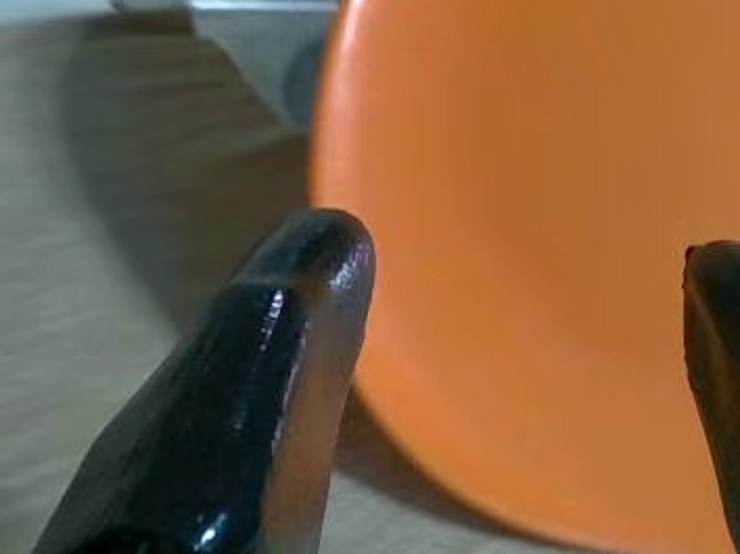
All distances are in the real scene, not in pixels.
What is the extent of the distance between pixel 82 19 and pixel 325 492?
0.293m

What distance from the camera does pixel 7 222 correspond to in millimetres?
237

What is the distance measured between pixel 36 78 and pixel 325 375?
255mm

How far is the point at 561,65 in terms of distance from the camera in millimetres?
204

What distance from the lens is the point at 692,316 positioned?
3.71 inches

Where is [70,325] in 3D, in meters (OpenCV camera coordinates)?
(-0.071, 0.011, 0.211)

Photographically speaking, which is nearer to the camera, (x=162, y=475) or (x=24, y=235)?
(x=162, y=475)

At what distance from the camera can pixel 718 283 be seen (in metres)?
0.087

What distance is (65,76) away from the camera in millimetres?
301

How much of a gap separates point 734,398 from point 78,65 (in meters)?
0.280

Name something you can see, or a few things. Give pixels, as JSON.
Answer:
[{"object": "plate", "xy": [711, 63]}]

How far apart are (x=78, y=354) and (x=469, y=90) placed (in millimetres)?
109

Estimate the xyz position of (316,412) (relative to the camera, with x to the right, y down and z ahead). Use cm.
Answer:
(-0.5, 1.2, 7.7)

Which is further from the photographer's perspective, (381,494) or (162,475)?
(381,494)

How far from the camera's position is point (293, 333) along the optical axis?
7.3cm

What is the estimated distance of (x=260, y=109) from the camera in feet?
1.047

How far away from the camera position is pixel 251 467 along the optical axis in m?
0.064

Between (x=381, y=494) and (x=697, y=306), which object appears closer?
(x=697, y=306)
